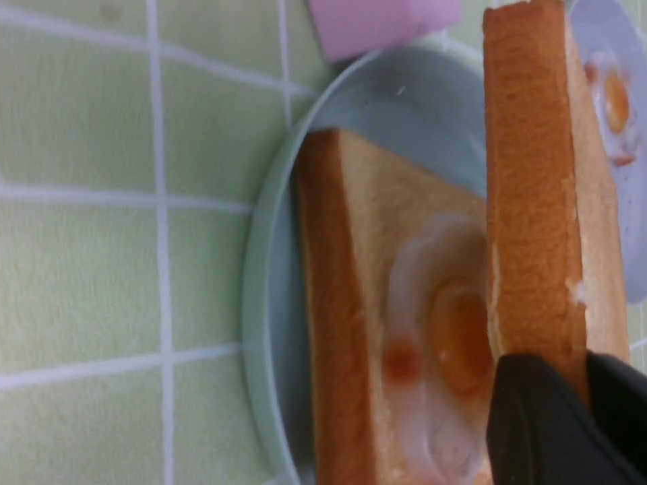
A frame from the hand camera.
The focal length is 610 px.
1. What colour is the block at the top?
The block at the top is pink.
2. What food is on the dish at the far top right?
Egg
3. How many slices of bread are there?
Two slices
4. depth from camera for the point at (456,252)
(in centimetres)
19.5
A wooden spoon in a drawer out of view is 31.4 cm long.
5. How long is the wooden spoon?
The wooden spoon is 31.4 cm long.
